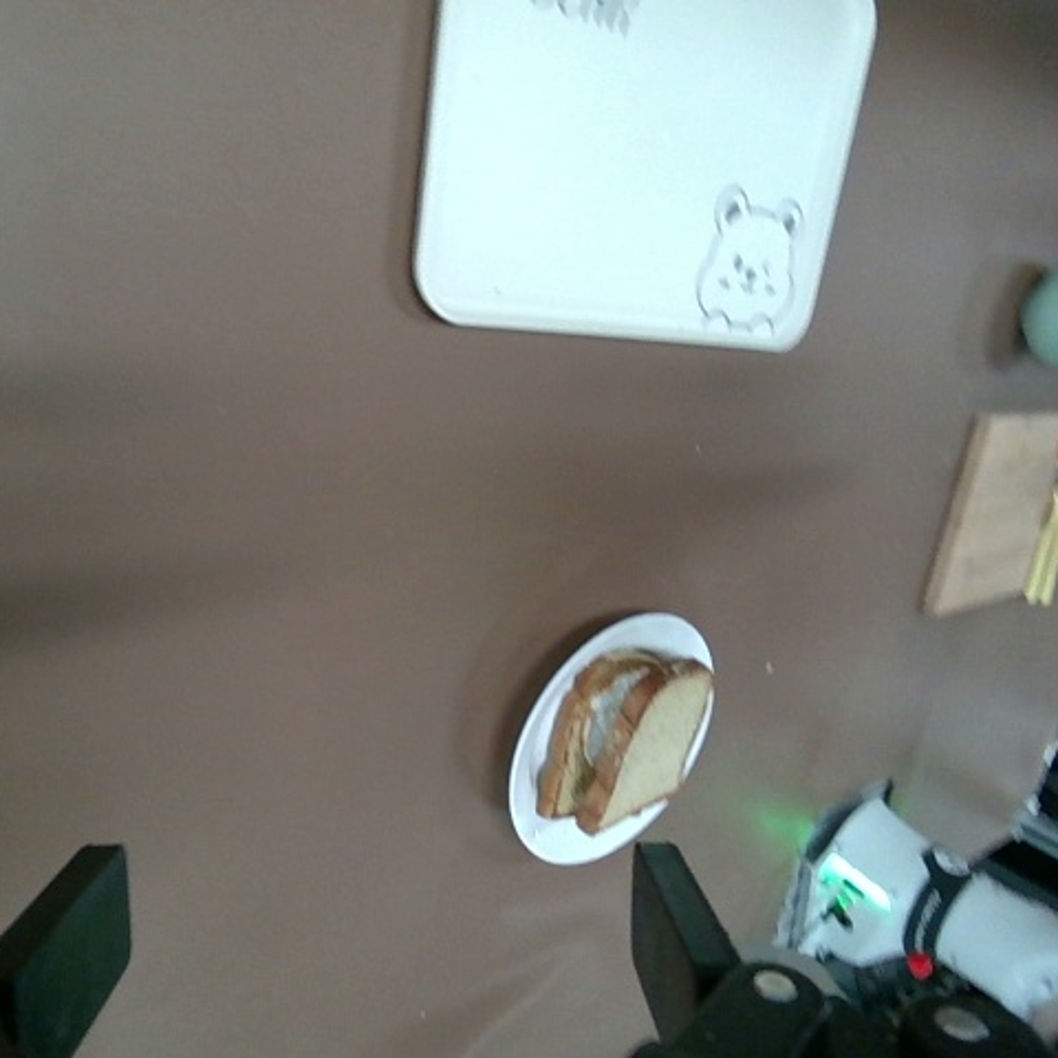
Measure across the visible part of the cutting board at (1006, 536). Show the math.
True span ≈ 24.1 cm
Edge pixels: (987, 603), (1043, 415)
Span in the image = √((1043 − 987)² + (603 − 415)²) = 196 px
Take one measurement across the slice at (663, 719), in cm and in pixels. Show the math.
True span ≈ 14.7 cm
Edge pixels: (614, 823), (692, 659)
Span in the image = √((692 − 614)² + (823 − 659)²) = 182 px
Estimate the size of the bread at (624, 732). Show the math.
True span ≈ 14.7 cm
Edge pixels: (590, 833), (651, 655)
Span in the image = √((651 − 590)² + (833 − 655)²) = 188 px
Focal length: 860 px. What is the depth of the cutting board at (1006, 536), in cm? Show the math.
Distance = focal length × true span ÷ span in the image = 860 × 24.1 ÷ 196 = 105.7 cm
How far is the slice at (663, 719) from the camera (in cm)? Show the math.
Distance = focal length × true span ÷ span in the image = 860 × 14.7 ÷ 182 = 69.5 cm
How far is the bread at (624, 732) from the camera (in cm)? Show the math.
Distance = focal length × true span ÷ span in the image = 860 × 14.7 ÷ 188 = 67.2 cm
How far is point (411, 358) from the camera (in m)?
0.509
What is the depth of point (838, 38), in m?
0.624
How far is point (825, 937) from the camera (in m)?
1.073
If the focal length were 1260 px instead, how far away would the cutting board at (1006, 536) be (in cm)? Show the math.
Distance = focal length × true span ÷ span in the image = 1260 × 24.1 ÷ 196 = 154.9 cm
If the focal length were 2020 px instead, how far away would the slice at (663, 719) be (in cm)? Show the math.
Distance = focal length × true span ÷ span in the image = 2020 × 14.7 ÷ 182 = 163.2 cm
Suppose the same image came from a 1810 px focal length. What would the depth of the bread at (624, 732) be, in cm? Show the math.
Distance = focal length × true span ÷ span in the image = 1810 × 14.7 ÷ 188 = 141.5 cm
